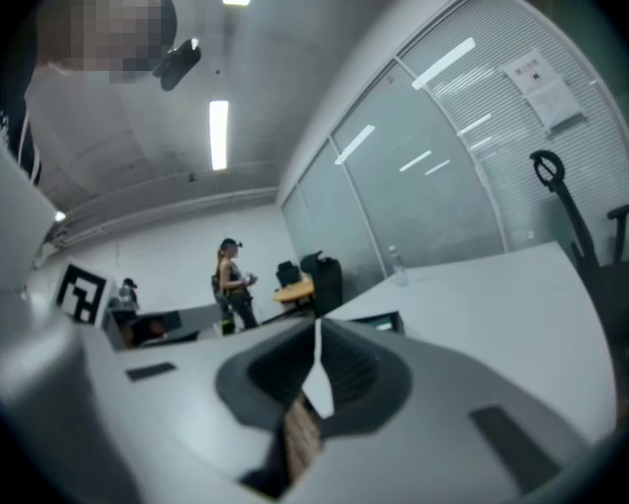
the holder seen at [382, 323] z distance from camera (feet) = 1.3
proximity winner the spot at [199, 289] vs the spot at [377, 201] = spot at [377, 201]
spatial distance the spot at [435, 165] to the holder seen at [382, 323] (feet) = 3.8
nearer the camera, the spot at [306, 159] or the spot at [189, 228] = spot at [306, 159]
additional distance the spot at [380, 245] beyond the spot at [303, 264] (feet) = 0.8
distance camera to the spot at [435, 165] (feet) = 2.9
